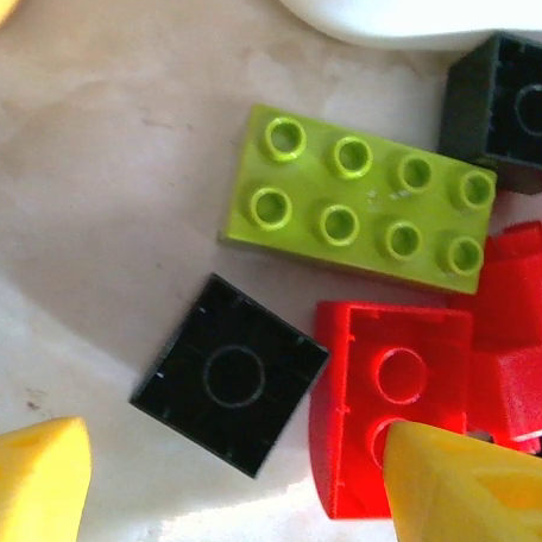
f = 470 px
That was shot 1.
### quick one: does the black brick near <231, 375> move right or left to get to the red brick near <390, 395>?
Right.

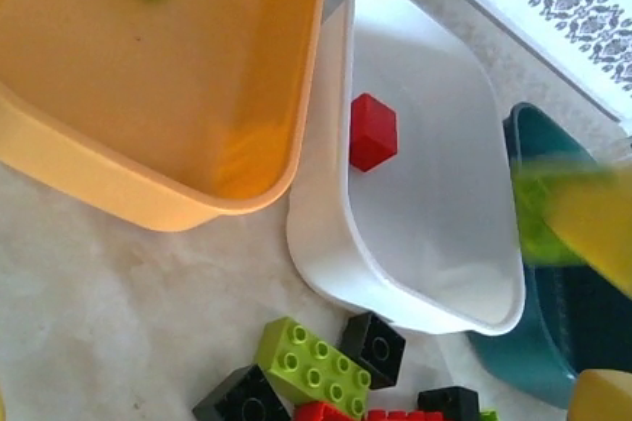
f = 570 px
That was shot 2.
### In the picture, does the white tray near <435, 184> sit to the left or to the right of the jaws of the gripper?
Right.

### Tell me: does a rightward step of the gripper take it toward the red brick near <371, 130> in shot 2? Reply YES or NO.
YES.

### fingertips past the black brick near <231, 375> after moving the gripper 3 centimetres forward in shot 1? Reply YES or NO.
YES.

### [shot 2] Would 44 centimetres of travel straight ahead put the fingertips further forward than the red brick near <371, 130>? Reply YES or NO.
YES.

